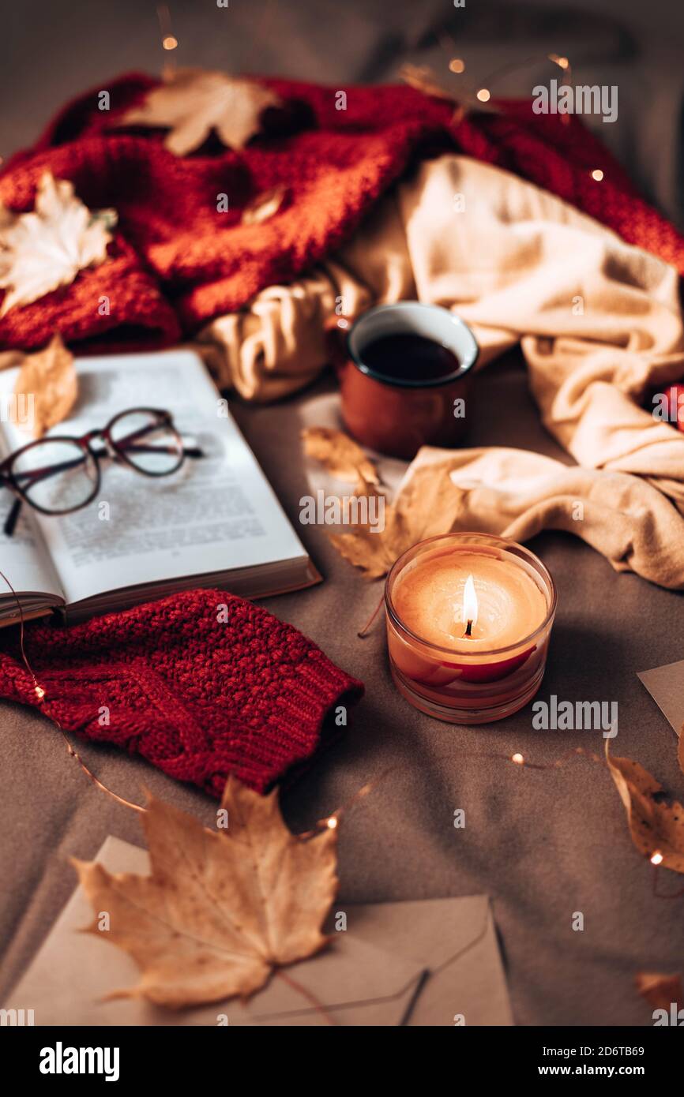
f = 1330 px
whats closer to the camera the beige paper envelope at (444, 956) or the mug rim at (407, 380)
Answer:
the beige paper envelope
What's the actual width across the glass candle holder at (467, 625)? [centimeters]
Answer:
It's about 8.5 centimeters across.
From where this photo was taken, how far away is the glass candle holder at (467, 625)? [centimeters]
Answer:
About 68.3 centimeters.
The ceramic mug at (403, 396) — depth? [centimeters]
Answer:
I'd say 80.1 centimeters.
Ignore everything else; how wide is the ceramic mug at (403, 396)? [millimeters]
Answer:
Something like 80 millimeters.
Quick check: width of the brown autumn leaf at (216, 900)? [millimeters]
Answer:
I'd say 120 millimeters.
